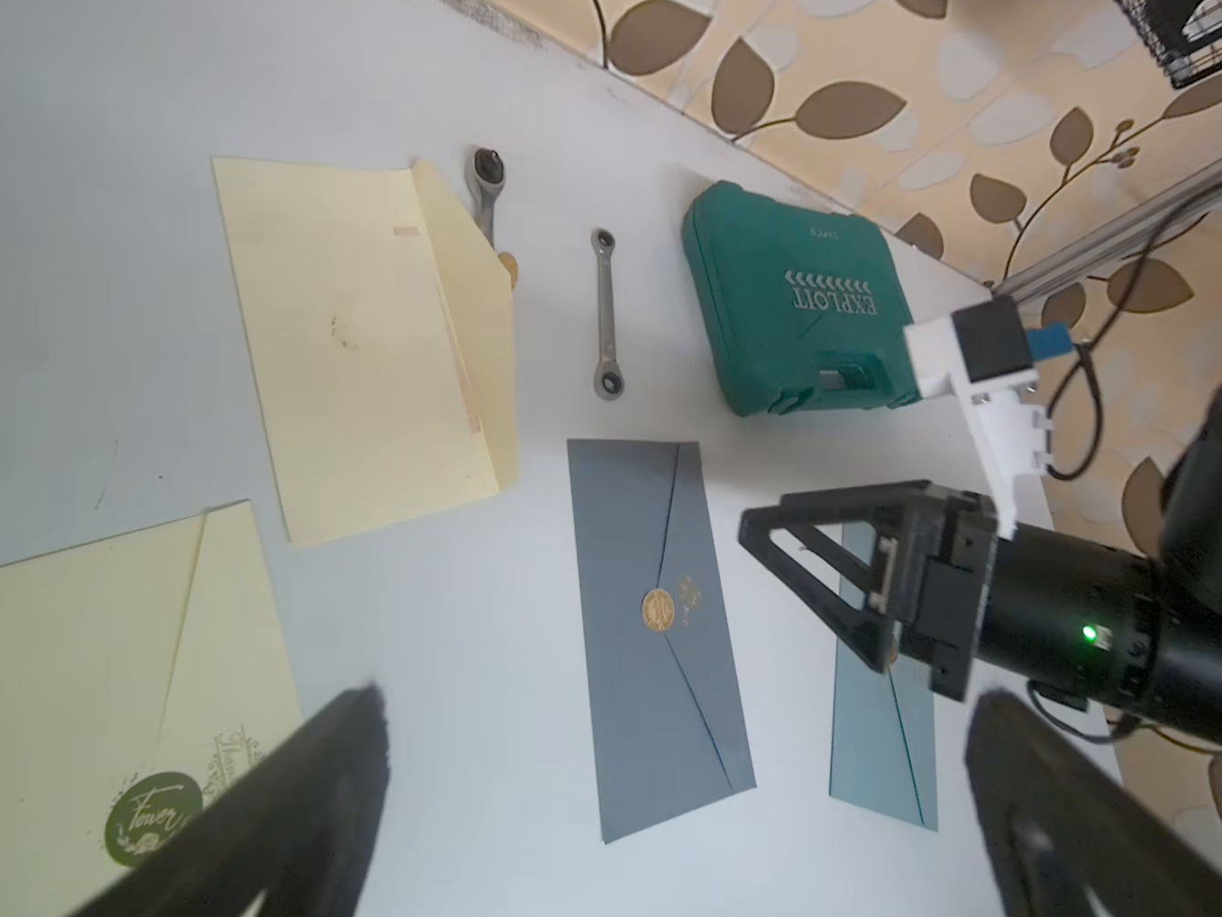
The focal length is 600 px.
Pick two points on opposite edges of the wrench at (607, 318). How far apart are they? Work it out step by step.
Physical size ≈ 14.0 cm
Edges: (605, 230), (610, 399)
Size in the image = √((610 − 605)² + (399 − 230)²) = 169 px
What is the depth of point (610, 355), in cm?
45.5
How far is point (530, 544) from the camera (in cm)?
37.2
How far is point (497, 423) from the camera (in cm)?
38.9
